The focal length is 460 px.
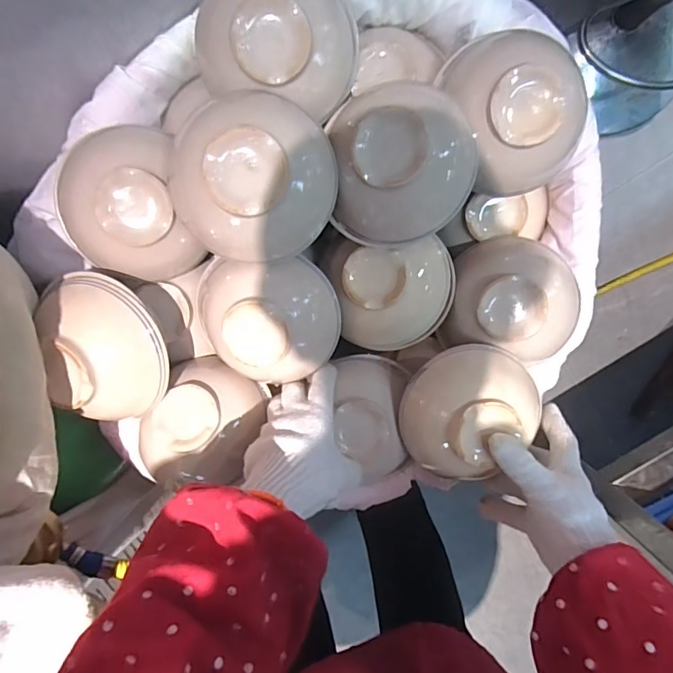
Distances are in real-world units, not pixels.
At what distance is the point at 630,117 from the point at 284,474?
41.58 inches

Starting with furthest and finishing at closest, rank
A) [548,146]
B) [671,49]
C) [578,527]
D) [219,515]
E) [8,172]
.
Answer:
1. [671,49]
2. [8,172]
3. [548,146]
4. [578,527]
5. [219,515]

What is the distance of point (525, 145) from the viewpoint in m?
0.40

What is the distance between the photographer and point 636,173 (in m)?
0.99

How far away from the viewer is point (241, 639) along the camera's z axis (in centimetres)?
27.7

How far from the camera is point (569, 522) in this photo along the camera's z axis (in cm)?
36.4

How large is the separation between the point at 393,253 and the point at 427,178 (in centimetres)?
7.5

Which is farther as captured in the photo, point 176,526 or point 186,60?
point 186,60

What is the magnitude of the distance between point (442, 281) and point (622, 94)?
796 mm

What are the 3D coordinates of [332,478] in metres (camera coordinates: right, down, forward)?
(-0.003, 0.121, 0.390)

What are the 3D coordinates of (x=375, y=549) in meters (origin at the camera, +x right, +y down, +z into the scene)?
(0.064, 0.344, 0.737)

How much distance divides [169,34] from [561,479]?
0.55 m

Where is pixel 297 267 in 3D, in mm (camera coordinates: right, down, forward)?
(-38, -66, 437)

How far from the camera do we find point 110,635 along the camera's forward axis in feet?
0.86

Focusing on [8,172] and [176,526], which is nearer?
[176,526]

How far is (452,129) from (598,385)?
0.87 meters

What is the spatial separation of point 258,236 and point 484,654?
1.692 ft

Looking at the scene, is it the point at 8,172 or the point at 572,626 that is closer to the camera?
the point at 572,626

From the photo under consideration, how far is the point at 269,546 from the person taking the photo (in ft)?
1.03

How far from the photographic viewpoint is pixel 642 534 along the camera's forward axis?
21.98 inches

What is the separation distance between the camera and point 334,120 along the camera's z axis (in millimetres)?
431

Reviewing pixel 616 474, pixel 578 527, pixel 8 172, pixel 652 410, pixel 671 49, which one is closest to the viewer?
pixel 578 527

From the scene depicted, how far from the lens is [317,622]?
723mm
